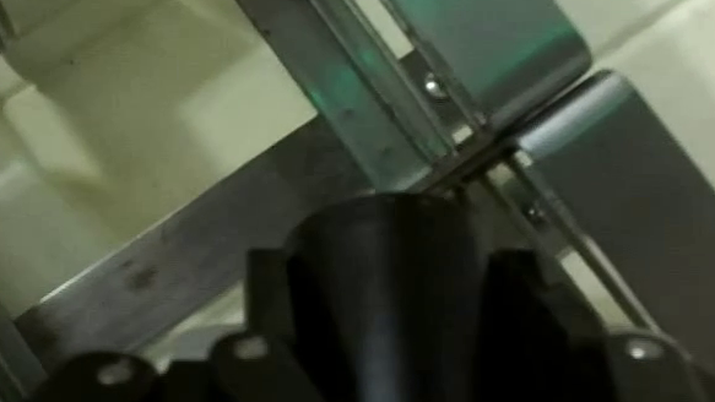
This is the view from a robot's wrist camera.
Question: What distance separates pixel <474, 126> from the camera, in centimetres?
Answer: Approximately 17.7 centimetres.

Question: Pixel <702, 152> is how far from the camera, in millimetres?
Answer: Its depth is about 272 millimetres.

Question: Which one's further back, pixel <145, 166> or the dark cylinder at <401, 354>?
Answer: Pixel <145, 166>.

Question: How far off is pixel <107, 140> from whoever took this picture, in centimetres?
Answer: 23.9 centimetres from the camera.

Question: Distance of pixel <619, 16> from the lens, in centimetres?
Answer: Looks like 27.5 centimetres.

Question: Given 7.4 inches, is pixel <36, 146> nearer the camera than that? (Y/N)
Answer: N

